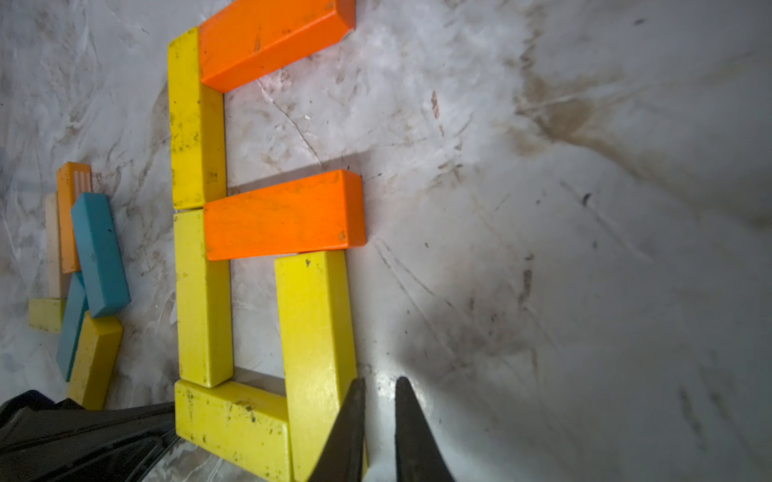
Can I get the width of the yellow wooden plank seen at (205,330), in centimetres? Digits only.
3.1
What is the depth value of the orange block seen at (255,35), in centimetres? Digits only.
12.4
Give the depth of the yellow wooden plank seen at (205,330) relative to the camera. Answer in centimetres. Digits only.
14.3
